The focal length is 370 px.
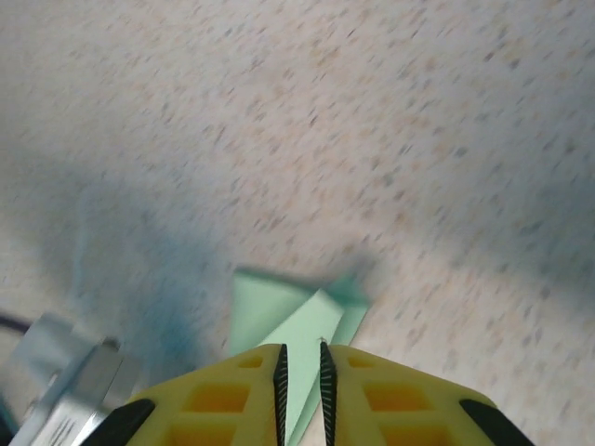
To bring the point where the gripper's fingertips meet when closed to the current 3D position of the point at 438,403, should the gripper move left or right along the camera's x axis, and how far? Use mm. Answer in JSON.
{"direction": "right", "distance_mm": 22}

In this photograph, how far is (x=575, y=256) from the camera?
0.357 ft

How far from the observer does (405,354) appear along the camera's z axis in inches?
5.52

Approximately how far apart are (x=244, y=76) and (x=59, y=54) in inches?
9.13

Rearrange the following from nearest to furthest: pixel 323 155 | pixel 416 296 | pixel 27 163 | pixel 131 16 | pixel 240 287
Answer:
pixel 416 296, pixel 323 155, pixel 240 287, pixel 131 16, pixel 27 163

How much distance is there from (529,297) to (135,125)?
0.244 meters

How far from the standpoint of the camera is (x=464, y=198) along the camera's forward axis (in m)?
0.127

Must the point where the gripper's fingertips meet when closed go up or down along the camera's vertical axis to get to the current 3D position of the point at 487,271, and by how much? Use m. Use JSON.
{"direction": "up", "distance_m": 0.019}

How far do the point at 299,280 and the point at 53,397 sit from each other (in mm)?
111

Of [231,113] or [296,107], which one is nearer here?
[296,107]

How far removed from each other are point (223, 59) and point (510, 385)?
195mm

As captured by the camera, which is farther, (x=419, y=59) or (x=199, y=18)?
(x=199, y=18)

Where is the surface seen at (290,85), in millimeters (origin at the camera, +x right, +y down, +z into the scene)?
(-4, -66, 169)

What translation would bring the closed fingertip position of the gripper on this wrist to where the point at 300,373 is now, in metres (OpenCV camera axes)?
(-0.001, 0.031, 0.070)

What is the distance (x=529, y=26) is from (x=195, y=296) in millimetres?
195

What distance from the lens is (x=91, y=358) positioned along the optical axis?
6.31 inches

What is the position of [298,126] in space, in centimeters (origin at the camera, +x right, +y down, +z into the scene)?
(0.0, -4.6, 16.7)

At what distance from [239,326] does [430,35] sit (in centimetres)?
15.7

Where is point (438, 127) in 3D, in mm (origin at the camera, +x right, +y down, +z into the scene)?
(50, -36, 131)

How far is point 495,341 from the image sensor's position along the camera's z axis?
4.80 inches

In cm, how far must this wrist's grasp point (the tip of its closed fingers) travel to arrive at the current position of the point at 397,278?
6.3

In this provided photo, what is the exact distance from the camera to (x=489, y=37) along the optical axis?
0.396 feet

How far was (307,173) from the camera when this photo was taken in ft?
0.541

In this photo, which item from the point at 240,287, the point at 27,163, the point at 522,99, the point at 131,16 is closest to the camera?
the point at 522,99

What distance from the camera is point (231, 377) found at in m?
0.070

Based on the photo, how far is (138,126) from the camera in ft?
0.800
